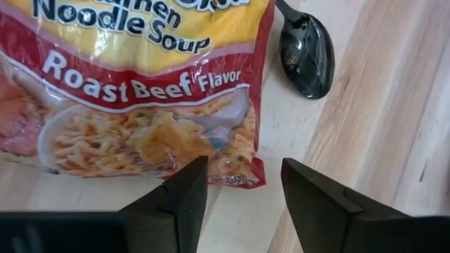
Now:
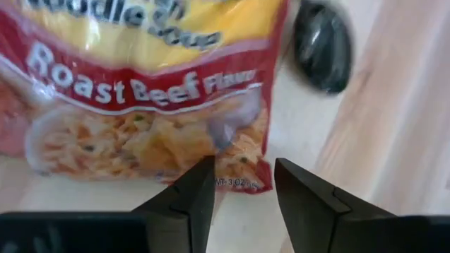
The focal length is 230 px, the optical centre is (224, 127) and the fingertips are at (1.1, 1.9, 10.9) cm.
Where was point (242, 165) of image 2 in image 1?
[239, 163]
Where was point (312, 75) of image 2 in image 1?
[297, 81]
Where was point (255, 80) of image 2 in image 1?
[243, 80]
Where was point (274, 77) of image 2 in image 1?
[262, 81]
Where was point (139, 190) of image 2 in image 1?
[138, 187]
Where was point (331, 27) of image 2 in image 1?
[315, 36]
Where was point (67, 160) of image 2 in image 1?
[76, 157]
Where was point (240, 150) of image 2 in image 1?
[237, 149]
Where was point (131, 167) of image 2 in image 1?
[134, 162]
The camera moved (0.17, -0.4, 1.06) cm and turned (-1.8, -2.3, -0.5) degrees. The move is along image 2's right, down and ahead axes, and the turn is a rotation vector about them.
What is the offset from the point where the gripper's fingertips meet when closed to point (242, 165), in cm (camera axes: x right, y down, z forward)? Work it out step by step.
Same point in image 1: (239, 163)
Lens distortion: small
Corrected for the turn = (239, 163) rotated by (1.8, 2.3, 0.5) degrees = (248, 156)
Shift in y = 156 - 165 = -9 px, too small to triangulate
Estimated depth ≈ 10.2 cm
Right of the camera = (x - centre x) × depth / focal length = (242 - 224) × 10.2 / 230 = 0.8 cm
Down from the camera = (y - centre y) × depth / focal length = (165 - 127) × 10.2 / 230 = 1.7 cm
Offset = (right, down, depth) - fingertips = (0.8, 1.7, 10.2) - (1.1, 1.9, 10.9) = (-0.3, -0.2, -0.7) cm
Between the fingers? yes
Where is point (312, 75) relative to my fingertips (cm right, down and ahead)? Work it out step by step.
Same point in image 1: (297, 81)
Lens distortion: small
Corrected for the turn = (297, 81) rotated by (1.8, 2.3, 0.5) degrees = (308, 73)
Shift in x = 308 - 312 = -4 px, too small to triangulate
Estimated depth ≈ 13.3 cm
Right of the camera = (x - centre x) × depth / focal length = (312 - 224) × 13.3 / 230 = 5.1 cm
Down from the camera = (y - centre y) × depth / focal length = (75 - 127) × 13.3 / 230 = -3.0 cm
Offset = (right, down, depth) - fingertips = (5.1, -3.0, 13.3) - (1.1, 1.9, 10.9) = (4.0, -4.9, 2.4) cm
Between the fingers? no
